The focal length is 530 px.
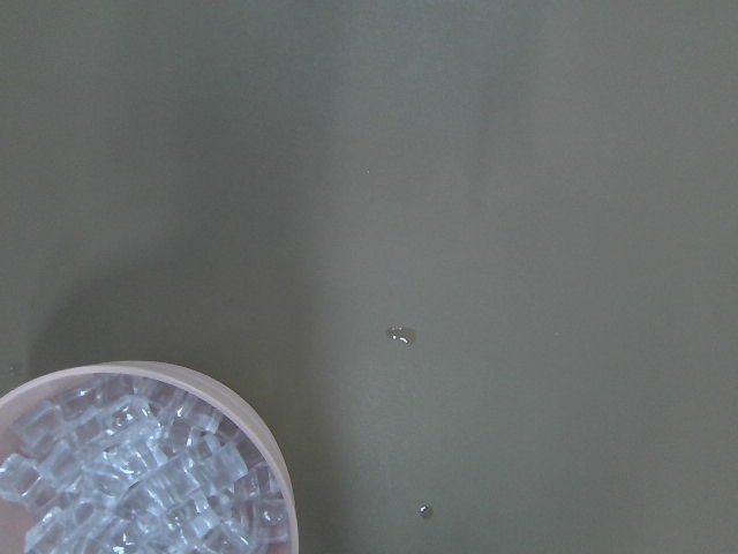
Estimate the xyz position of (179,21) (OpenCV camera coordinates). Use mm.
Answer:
(-127, -168, 352)

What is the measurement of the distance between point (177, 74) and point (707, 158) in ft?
1.189

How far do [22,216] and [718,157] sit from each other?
0.478 meters

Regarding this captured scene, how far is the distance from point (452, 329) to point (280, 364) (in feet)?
0.407

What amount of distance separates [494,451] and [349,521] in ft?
0.384

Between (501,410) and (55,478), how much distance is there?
29.2 centimetres

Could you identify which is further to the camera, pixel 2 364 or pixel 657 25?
pixel 2 364

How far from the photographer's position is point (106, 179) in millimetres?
364

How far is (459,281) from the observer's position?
1.219ft

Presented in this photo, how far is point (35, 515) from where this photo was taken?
0.327m

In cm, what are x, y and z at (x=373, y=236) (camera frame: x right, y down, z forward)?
(0.2, -2.7, 36.8)

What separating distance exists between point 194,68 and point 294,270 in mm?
150

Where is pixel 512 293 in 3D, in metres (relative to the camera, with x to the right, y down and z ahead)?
(0.099, 0.013, 0.372)

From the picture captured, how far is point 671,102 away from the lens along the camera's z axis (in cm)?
35.7

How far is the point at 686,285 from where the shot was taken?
37.1 cm

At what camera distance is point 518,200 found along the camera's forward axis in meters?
0.365

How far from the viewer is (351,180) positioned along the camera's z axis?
0.364m

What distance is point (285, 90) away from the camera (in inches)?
14.07

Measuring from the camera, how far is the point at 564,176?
36.3 centimetres
